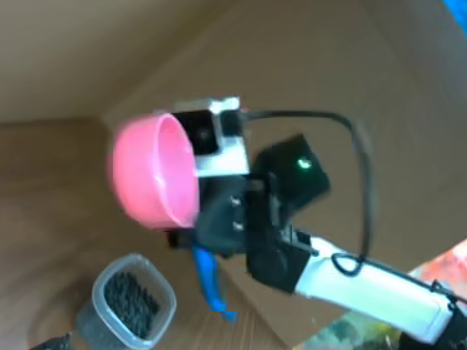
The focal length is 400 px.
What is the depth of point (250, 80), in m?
0.944
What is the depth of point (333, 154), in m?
0.975
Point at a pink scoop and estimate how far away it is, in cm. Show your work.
Pixel: (154, 171)
Opposite edges: (146, 117), (160, 229)
Size in pixels = sqrt((160 - 146)**2 + (229 - 117)**2) = 113 px
Actual size ~ 7.0 cm
Distance = focal length * actual size / size in pixels = 400 * 7.0 / 113 = 24.8 cm
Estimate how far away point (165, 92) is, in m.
0.965
